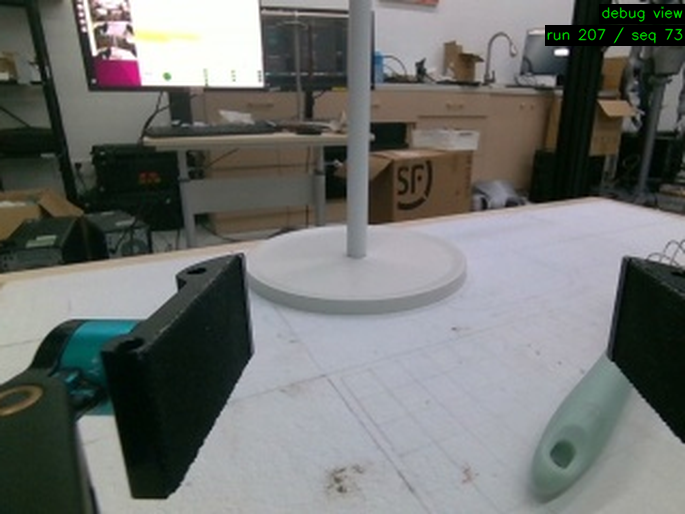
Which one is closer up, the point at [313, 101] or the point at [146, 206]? point at [313, 101]
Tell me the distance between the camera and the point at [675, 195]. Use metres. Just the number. 3.24
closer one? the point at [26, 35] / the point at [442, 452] point at [442, 452]
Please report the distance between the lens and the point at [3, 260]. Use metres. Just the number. 1.46
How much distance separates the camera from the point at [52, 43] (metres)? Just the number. 2.73
